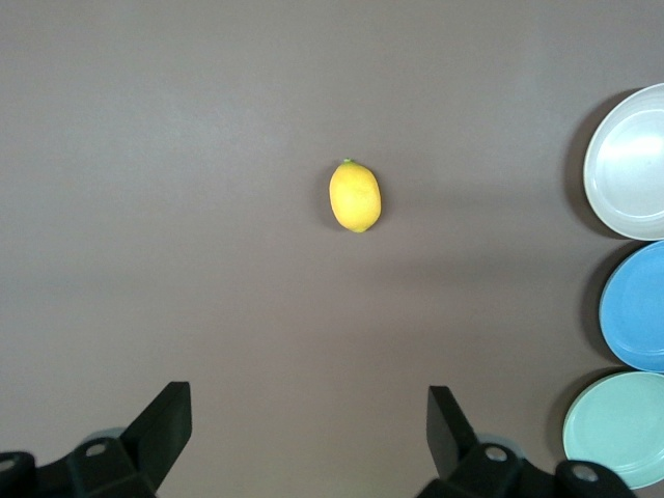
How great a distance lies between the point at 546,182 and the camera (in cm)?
53.7

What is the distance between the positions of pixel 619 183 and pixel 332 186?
381 millimetres

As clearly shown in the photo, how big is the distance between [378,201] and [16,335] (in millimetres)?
557

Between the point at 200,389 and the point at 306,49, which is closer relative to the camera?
the point at 306,49

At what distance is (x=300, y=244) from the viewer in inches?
21.85

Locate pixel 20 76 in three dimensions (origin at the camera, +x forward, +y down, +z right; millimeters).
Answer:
(509, -226, -401)

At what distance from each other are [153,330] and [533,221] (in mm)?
560

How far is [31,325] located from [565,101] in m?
0.802

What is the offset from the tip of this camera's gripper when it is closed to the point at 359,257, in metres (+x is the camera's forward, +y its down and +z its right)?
(0.395, -0.056, 0.044)

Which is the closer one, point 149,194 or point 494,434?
point 149,194

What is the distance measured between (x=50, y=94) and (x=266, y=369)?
467 mm

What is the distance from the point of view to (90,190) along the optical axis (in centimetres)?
53.9

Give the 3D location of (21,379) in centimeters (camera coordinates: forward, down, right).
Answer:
(59.7, 18.8, -47.0)

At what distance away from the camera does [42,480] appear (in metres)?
0.101

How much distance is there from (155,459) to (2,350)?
0.641 m

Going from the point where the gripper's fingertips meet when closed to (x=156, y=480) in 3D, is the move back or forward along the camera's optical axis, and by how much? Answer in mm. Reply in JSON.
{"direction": "back", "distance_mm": 40}

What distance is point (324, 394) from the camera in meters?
0.602

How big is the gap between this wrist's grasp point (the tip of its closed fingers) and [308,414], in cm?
48.1

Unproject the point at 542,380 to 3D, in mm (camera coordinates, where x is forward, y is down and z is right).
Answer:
(597, 190, 309)

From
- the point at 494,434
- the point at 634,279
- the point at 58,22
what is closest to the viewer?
the point at 58,22

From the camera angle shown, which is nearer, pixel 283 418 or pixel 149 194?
pixel 149 194

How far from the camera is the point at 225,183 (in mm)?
537

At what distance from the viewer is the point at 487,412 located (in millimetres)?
608

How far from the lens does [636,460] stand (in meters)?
0.611

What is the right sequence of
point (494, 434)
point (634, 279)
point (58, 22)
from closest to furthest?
1. point (58, 22)
2. point (634, 279)
3. point (494, 434)

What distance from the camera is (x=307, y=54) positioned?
1.656 feet

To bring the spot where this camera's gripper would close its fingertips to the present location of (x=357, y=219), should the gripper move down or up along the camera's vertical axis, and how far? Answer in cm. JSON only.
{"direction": "up", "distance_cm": 10.4}
